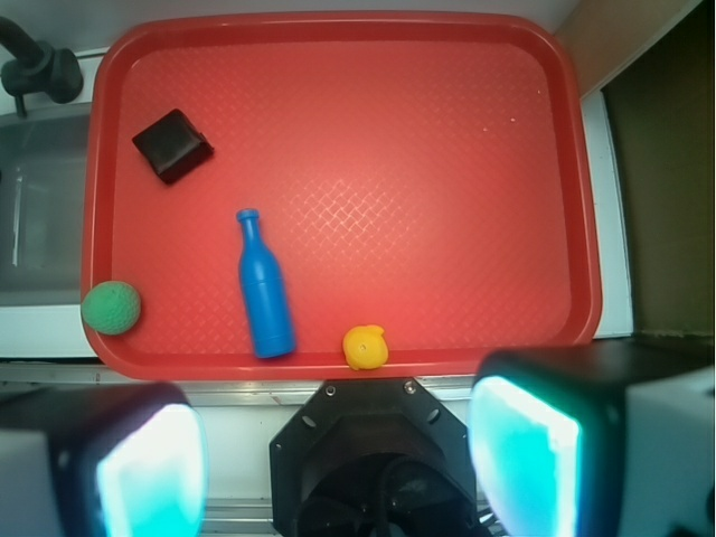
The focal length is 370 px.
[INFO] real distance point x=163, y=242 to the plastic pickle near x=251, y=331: not in the image
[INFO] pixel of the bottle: x=263, y=284
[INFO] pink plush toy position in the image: not visible
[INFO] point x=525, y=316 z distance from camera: 295 millimeters
